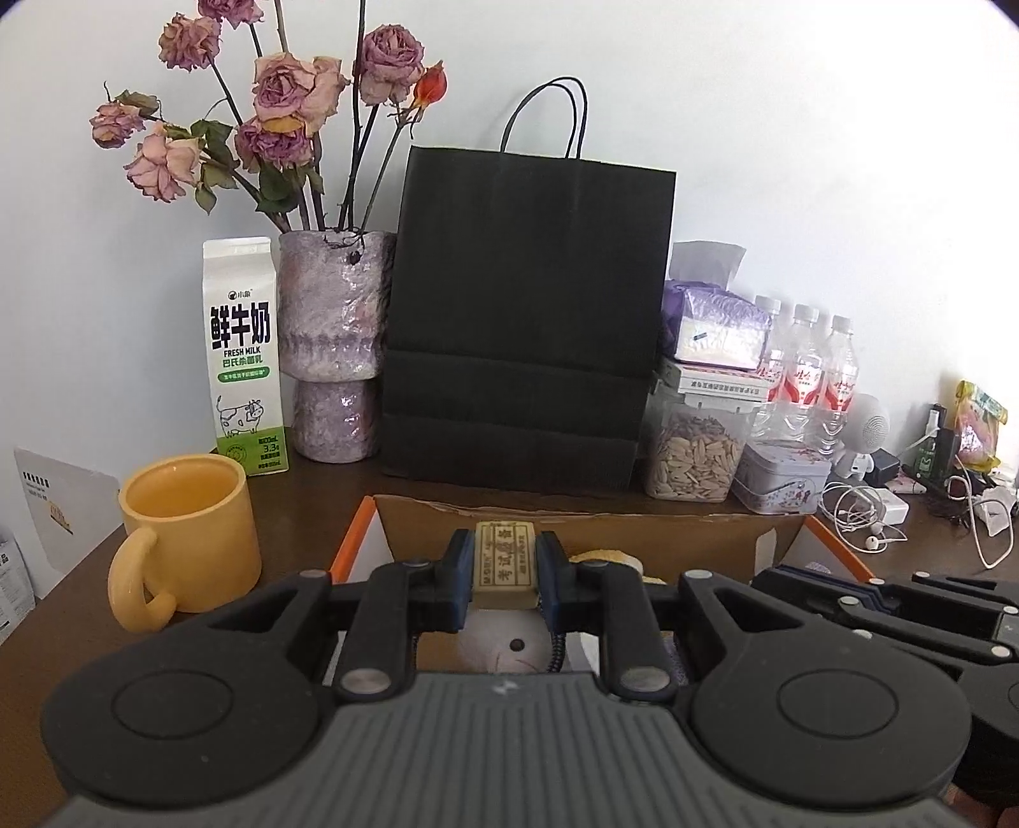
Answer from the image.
<question>Imagine someone sliding the milk carton at pixel (239,280) over to the black paper bag at pixel (528,269). Right or left, in the image?</question>
<answer>right</answer>
<question>which direction does the yellow mug have to move sideways to be centered in the pic?</question>
<answer>right</answer>
<question>With respect to the milk carton at pixel (239,280), where is the yellow mug in depth from the camera: closer or farther?</question>
<answer>closer</answer>
<question>The yellow mug is where the cardboard box at pixel (390,527) has to end up. Which way does it move, left or right?</question>
<answer>left</answer>
<question>Which way, up or down in the image, would the yellow mug have to slide to end up at the milk carton at pixel (239,280)?</question>
<answer>up</answer>
<question>Is the black paper bag at pixel (528,269) slimmer than 100 millimetres? True or false?</question>
<answer>false</answer>
<question>to bring the yellow mug to the black paper bag at pixel (528,269), closer to camera or farther from camera?</question>
<answer>farther</answer>
